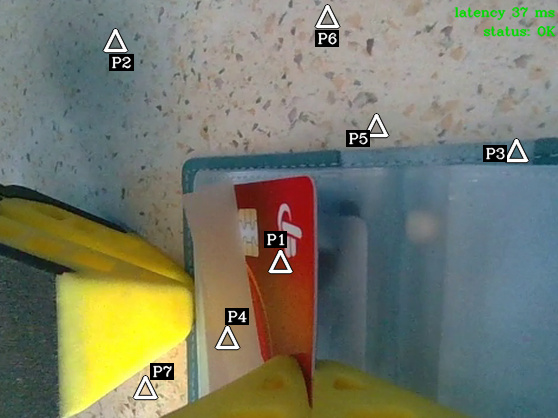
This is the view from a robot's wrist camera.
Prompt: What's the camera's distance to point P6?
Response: About 11.1cm from the camera.

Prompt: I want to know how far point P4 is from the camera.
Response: Estimated at 12.5cm.

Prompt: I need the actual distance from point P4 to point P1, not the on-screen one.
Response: I'd say 4.1cm.

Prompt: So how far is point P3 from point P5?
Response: They're about 3.1cm apart.

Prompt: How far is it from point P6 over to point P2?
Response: I get 8.8cm.

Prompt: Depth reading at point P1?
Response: Close to 9.6cm.

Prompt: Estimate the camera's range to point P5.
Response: That's 10.5cm.

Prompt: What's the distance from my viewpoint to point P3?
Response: The camera is 8.6cm from point P3.

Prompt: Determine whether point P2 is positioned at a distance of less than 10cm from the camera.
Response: No.

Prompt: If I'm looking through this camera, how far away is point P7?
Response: About 16.8cm.

